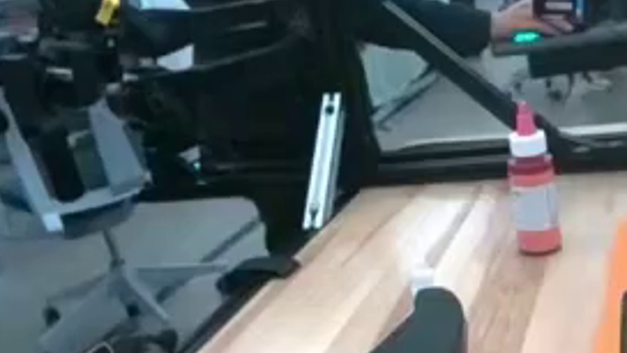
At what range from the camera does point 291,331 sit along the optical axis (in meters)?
0.541

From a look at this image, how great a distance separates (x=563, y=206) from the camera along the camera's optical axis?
640 mm

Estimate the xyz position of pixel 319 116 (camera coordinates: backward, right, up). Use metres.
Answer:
(-0.849, 0.011, 0.066)

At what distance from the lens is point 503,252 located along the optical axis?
579 mm

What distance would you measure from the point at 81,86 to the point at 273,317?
40.1 cm

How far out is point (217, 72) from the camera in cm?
89.3

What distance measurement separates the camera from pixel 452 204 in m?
0.708

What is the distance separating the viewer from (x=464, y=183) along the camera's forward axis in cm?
76.0

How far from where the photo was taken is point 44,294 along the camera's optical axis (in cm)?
309.9

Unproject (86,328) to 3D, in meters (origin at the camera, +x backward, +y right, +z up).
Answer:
(-2.694, -0.733, -0.510)

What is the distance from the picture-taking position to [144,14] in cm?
92.6

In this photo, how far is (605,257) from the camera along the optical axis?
52.8 cm

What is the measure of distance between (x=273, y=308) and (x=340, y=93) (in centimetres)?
28.9

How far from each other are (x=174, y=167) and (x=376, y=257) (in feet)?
1.233

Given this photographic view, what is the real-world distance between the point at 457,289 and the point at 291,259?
165 mm

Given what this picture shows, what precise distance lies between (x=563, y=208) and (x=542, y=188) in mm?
104

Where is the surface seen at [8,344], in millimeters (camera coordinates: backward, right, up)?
(-2745, -991, -564)

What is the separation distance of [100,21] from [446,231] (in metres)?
0.469
